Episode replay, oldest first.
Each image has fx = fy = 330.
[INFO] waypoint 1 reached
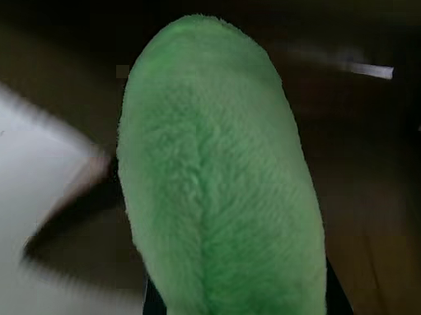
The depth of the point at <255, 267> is 4.3 cm.
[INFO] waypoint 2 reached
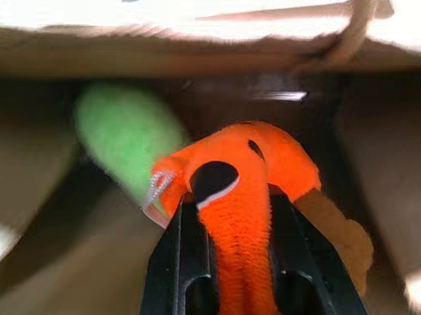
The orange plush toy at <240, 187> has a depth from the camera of 7.2 cm.
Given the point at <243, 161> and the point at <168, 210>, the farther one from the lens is the point at <168, 210>.
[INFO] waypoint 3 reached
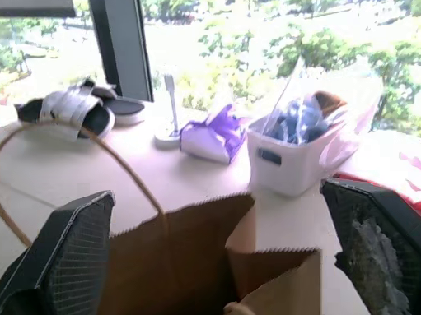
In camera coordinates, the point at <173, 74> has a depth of 58.3 cm.
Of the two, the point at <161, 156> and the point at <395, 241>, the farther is the point at <161, 156>.
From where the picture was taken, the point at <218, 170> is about 54.2 cm away.
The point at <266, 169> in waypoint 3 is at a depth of 46.5 cm.
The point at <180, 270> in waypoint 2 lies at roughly 6.2 cm from the camera.
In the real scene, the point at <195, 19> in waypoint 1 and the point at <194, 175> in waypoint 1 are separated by 5.1 cm, point to point.
